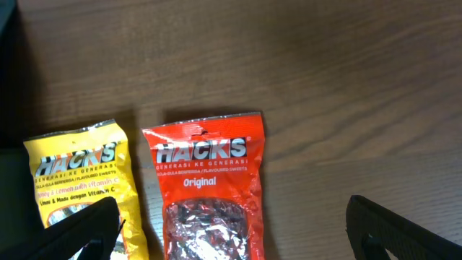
Only counting the approach direction, the red packet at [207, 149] is forward of the fingertip plane by 4.8 inches.
Laterally, the red packet lies away from the gripper tips by 0.8 inches left.
With respect to the gripper tips, the lateral displacement of the yellow bag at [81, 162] is 5.9 inches left.
The yellow bag lies ahead of the gripper tips, along the gripper axis, by 4.9 inches.
